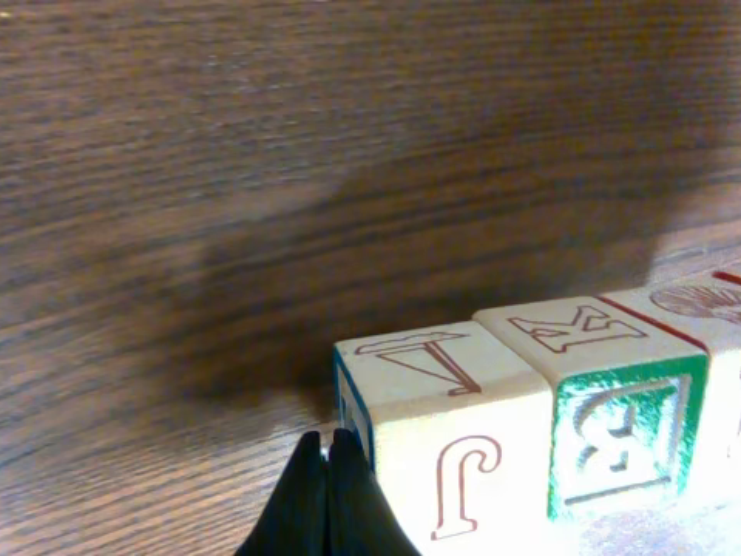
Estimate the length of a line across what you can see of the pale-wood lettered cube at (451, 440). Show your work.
Real size ≈ 3.1 cm
Opposite edges: (364, 449), (550, 430)
Size in the image = √((550 - 364)² + (449 - 430)²) = 187 px
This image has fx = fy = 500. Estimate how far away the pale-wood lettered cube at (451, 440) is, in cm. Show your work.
Distance from the camera = focal length × real size / size in the image = 500 × 3.1 / 187 = 8.3 cm
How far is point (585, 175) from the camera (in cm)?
12.1
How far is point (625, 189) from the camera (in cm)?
12.8
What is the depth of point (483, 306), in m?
0.119
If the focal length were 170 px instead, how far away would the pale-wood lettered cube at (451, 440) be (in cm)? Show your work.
Distance from the camera = focal length × real size / size in the image = 170 × 3.1 / 187 = 2.8 cm
